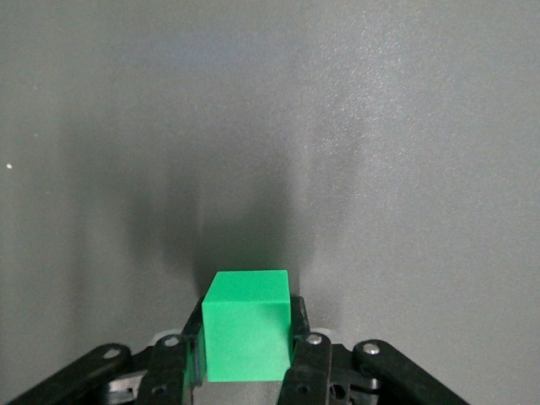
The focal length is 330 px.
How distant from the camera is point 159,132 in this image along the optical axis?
5.92 inches

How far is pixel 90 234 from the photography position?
15.7 centimetres

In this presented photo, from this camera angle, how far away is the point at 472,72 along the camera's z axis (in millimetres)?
146

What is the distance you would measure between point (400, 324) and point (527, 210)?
0.082 metres

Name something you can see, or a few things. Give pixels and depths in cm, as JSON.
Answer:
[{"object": "bright green plain cube", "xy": [246, 336], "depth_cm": 12.5}]

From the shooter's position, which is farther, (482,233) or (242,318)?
(482,233)

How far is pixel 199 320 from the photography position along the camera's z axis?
136 millimetres

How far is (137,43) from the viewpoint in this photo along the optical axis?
145 mm

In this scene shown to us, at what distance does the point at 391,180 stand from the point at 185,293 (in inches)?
4.46

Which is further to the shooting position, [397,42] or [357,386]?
[397,42]

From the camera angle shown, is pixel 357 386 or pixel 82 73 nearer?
pixel 357 386

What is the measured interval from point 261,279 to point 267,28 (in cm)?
11.2

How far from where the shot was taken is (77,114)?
0.149 meters

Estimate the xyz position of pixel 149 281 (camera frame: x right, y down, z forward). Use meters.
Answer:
(-0.061, 0.037, 0.161)

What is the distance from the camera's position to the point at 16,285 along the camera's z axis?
16.1 centimetres

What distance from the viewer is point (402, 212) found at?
155 mm

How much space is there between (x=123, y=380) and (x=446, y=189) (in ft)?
0.503

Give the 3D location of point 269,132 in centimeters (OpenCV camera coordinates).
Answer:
(-0.1, -3.4, 15.0)
